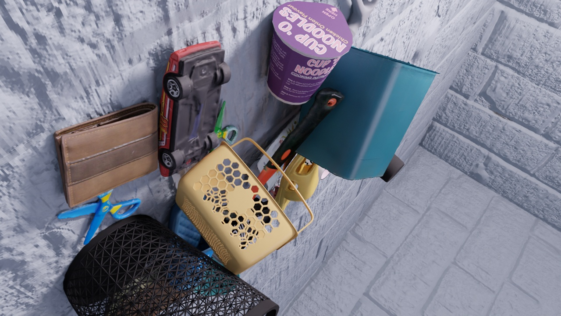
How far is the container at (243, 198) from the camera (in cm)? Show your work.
Opposite edges: (206, 155), (277, 249)
Actual span ≈ 18.7 cm
Span in the image = √((277 − 206)² + (249 − 155)²) = 118 px
Focal length ≈ 400 px
Depth = focal length × actual span / span in the image = 400 × 18.7 / 118 = 63.4 cm
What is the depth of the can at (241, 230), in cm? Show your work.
Opposite edges: (252, 195), (252, 264)
Actual span ≈ 15.1 cm
Span in the image = 264 − 195 = 69 px
Depth = focal length × actual span / span in the image = 400 × 15.1 / 69 = 87.5 cm
